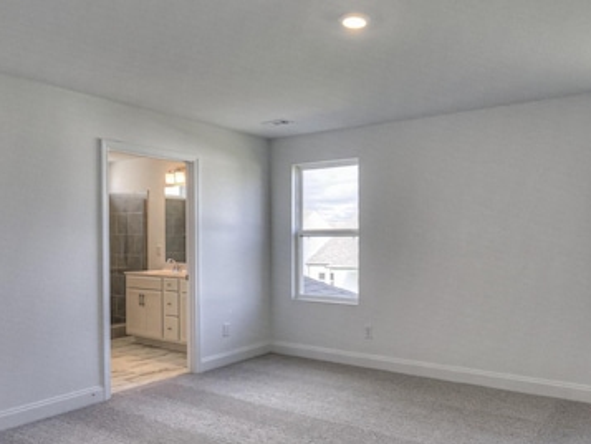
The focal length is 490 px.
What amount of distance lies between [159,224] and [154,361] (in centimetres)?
203

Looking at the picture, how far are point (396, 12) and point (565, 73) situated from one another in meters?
1.49

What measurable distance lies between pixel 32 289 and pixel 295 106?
7.80ft

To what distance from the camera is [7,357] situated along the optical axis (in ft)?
12.0

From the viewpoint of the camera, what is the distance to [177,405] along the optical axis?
12.8 ft

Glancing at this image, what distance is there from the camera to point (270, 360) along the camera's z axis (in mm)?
5186

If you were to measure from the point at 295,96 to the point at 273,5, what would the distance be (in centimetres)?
150

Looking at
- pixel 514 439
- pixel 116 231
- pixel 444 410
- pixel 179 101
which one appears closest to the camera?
pixel 514 439

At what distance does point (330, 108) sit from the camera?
4.28 m

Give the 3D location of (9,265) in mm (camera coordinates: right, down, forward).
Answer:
(-1887, 311, 3695)

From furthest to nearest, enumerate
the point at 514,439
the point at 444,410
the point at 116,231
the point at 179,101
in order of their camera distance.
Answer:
the point at 116,231, the point at 179,101, the point at 444,410, the point at 514,439

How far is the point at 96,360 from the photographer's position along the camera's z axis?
4.14 metres

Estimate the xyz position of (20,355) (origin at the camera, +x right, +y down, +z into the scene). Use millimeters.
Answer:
(-1850, 933, 3724)

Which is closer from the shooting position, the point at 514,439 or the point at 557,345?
the point at 514,439

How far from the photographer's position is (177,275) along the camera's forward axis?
5783mm

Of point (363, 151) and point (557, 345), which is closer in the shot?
point (557, 345)

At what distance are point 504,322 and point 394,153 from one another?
73.1 inches

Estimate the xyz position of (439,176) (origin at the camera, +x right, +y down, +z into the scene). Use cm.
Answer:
(132, -41, 433)

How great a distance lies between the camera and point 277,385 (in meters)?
4.30

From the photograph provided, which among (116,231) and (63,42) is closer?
(63,42)

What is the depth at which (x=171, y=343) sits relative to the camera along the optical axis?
5906 mm

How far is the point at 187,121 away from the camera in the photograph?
4871mm

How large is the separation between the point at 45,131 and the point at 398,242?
9.63 ft
